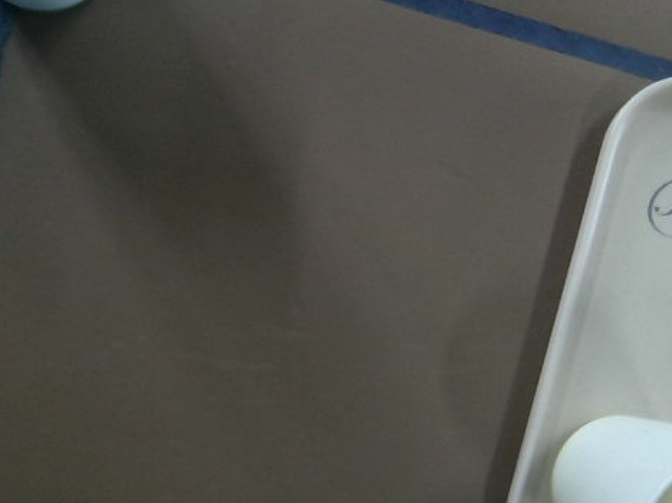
Q: In this picture, how far from the camera is the spot at pixel (15,405)?
A: roughly 26.2 centimeters
Q: Please compute the straight-line distance between the spot at pixel (108,55) and the spot at pixel (197,490).
A: roughly 17.9 centimeters
Q: The spot at pixel (28,278) — depth?
A: roughly 26.3 centimeters
Q: Less than 38 centimeters between the lens and the spot at pixel (92,480)?
A: yes
Q: what depth is the spot at pixel (108,55) at
A: roughly 26.6 centimeters
Q: how far is the spot at pixel (593,168) from the spot at pixel (15,405) in real life
A: roughly 25.5 centimeters
